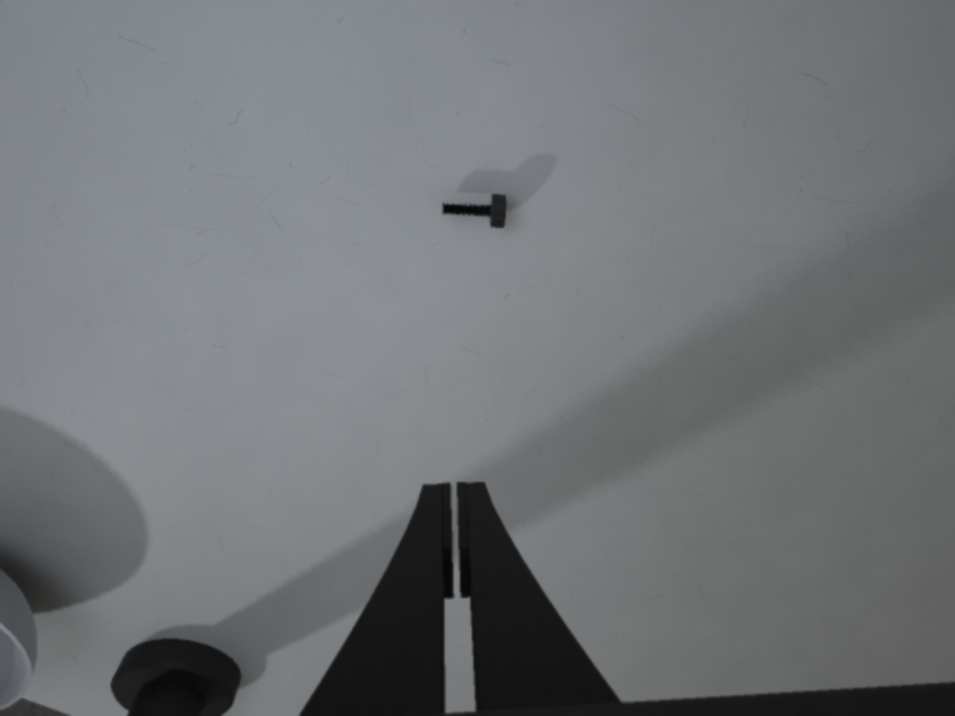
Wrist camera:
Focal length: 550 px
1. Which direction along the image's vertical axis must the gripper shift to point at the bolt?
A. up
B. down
A
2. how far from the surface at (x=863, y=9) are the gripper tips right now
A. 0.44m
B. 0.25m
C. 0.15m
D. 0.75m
B
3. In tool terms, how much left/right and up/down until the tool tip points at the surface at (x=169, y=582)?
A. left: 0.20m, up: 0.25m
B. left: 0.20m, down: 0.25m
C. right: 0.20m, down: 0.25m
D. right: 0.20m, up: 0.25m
B
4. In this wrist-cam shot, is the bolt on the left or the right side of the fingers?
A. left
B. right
B
